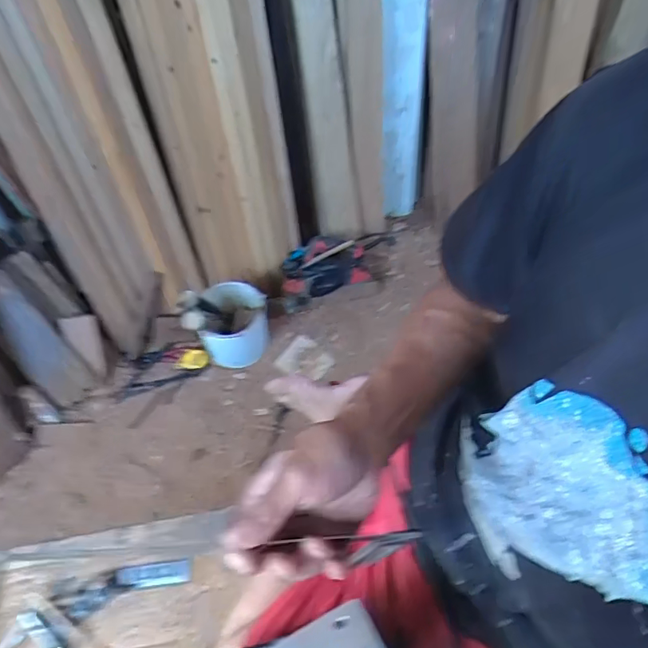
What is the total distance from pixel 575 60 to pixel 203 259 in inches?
47.78

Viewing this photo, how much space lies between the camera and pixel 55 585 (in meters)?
0.669

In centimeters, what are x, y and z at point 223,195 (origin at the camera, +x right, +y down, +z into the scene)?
(-27.1, -34.4, 136.8)

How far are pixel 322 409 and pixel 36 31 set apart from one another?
0.867m

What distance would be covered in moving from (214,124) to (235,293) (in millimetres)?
443

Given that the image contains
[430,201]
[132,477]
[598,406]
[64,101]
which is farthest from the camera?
[430,201]

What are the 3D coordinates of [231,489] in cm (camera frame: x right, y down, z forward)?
(-24.1, 42.9, 131.9)

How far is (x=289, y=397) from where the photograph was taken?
834 millimetres

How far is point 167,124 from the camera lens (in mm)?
1137

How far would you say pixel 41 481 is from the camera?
4.212 feet

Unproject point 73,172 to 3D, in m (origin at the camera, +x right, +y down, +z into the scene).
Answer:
(-0.561, -0.338, 1.138)

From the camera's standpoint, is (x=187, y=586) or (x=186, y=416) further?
(x=186, y=416)

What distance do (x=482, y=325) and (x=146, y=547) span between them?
20.60 inches

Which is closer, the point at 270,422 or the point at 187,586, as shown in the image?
the point at 187,586

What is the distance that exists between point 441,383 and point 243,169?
3.382 feet

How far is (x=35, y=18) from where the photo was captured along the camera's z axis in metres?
0.920

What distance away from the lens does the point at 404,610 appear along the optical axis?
0.515 m

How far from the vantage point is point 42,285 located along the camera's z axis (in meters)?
1.326

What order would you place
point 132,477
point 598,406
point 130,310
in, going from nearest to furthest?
point 598,406 → point 132,477 → point 130,310

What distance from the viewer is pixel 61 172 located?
113.3 cm

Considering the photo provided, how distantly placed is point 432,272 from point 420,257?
0.233ft

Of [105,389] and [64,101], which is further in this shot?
[105,389]

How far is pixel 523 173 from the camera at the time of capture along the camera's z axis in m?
0.338
